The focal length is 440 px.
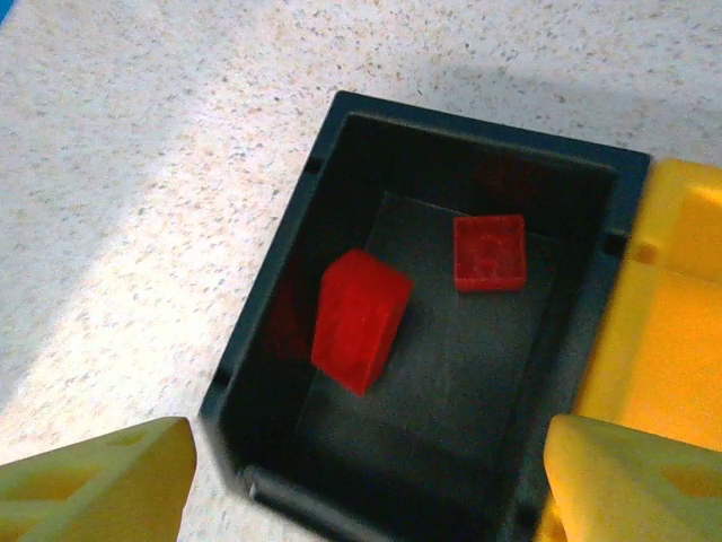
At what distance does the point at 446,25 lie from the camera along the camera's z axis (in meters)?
0.268

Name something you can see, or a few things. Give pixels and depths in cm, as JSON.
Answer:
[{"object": "yellow bin", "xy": [666, 339], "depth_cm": 19.8}, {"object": "black bin", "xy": [269, 316], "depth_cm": 17.2}]

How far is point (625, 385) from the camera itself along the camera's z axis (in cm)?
13.2

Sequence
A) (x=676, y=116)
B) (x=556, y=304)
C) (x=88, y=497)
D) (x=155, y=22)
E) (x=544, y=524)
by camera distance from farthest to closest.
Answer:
1. (x=155, y=22)
2. (x=676, y=116)
3. (x=556, y=304)
4. (x=544, y=524)
5. (x=88, y=497)

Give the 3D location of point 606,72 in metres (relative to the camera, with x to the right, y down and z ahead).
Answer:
(0.132, -0.110, 0.237)

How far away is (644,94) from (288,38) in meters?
0.218

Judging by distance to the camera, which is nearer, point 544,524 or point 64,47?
point 544,524

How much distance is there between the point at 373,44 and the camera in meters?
0.277

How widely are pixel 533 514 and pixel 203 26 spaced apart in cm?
35.2

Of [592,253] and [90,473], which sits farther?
[592,253]

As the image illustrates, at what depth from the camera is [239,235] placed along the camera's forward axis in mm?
268

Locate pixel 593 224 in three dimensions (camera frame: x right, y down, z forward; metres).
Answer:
(0.084, -0.019, 0.159)

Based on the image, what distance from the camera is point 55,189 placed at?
0.313m

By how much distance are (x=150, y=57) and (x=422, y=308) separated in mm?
273

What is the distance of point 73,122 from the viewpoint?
0.324 meters

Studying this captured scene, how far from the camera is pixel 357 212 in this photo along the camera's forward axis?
0.218 meters

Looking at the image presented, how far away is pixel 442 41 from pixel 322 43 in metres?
0.078

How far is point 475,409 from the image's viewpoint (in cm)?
21.0
